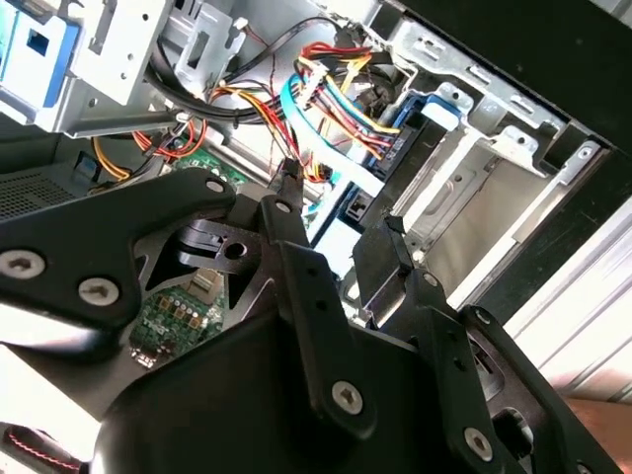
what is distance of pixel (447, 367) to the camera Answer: 8.3cm.
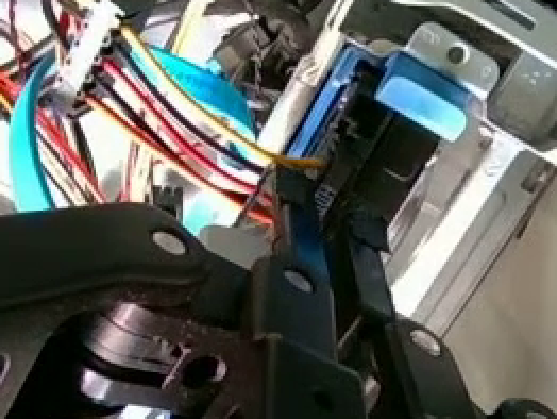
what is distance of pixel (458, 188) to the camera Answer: 16.8cm.
